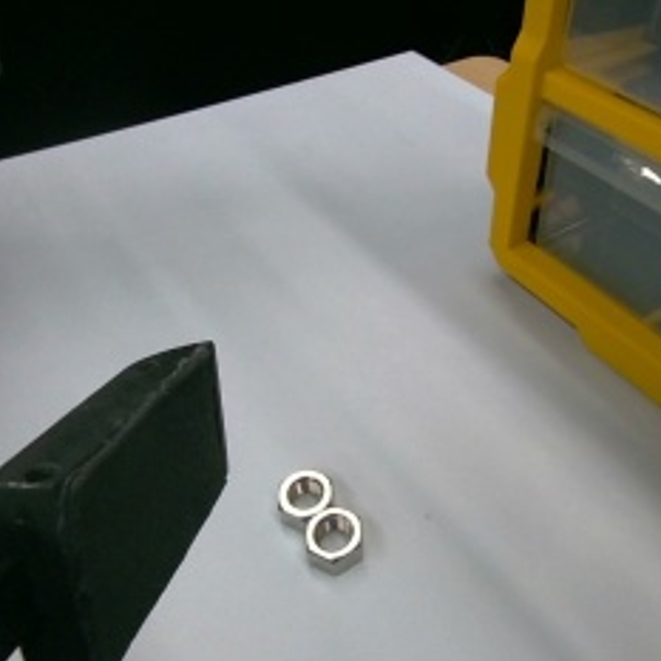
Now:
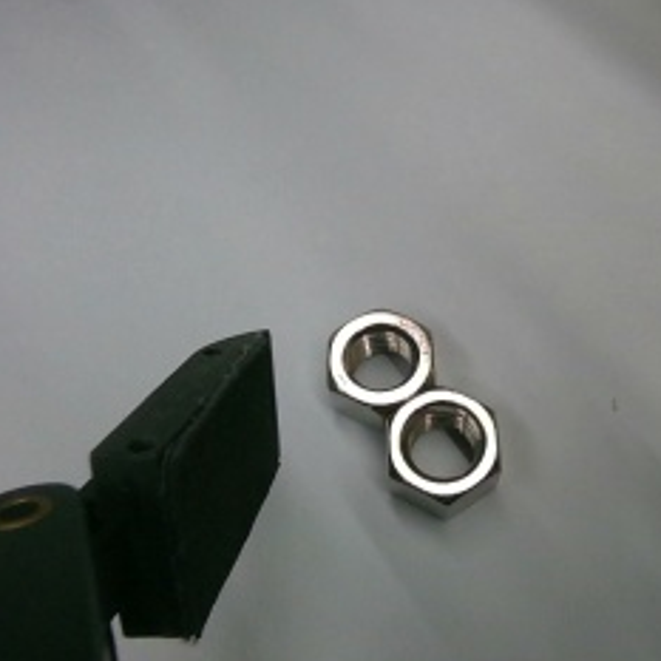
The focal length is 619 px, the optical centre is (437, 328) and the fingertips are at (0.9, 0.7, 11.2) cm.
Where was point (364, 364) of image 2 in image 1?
[298, 498]
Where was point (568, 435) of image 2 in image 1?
[402, 531]
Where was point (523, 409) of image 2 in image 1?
[379, 519]
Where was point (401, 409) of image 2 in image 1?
[314, 518]
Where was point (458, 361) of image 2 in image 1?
[346, 494]
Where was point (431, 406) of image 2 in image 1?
[329, 516]
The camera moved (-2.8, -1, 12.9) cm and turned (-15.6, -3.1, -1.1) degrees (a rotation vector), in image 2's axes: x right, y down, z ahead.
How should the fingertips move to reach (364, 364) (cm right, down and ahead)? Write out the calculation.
Match in image 1: (298, 498)
Lens distortion: small
With the camera's turn undone = (298, 498) rotated by (15.6, 3.1, 1.1) degrees = (336, 322)
Disparity in y = 322 - 364 = -42 px
Pixels from centre = 322 - 328 = -6 px
Depth = (focal length * move down - pixels from centre * move ahead) / disparity = (619 * (-1) - (-6) * 12.9) / (-42) = (-619 - (-77.4)) / (-42) = -541.6 / (-42) = 12.9 cm
Right of the camera = (x - centre x) * depth / focal length = (364 - 437) * 12.9 / 619 = -1.5 cm
Down from the camera = (y - centre y) * depth / focal length = (364 - 328) * 12.9 / 619 = 0.8 cm
From the fingertips = (right, down, depth) - fingertips = (-1.5, 0.8, 12.9) - (0.9, 0.7, 11.2) = (-2.4, 0.1, 1.7) cm
Is that point where the fingertips would close? no
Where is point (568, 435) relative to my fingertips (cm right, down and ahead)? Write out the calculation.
Match in image 1: (402, 531)
Lens distortion: small
With the camera's turn undone = (402, 531) rotated by (15.6, 3.1, 1.1) degrees = (434, 355)
Disparity in x = 434 - 568 = -134 px
Pixels from centre = 434 - 437 = -3 px
Depth = (focal length * move right - pixels from centre * move ahead) / disparity = (619 * (-2.8) - (-3) * 12.9) / (-134) = (-1733.2 - (-38.7)) / (-134) = -1694.5 / (-134) = 12.6 cm
Right of the camera = (x - centre x) * depth / focal length = (568 - 437) * 12.6 / 619 = 2.7 cm
Down from the camera = (y - centre y) * depth / focal length = (435 - 328) * 12.6 / 619 = 2.2 cm
From the fingertips = (right, down, depth) - fingertips = (2.7, 2.2, 12.6) - (0.9, 0.7, 11.2) = (1.8, 1.5, 1.4) cm
Is that point where the fingertips would close? no
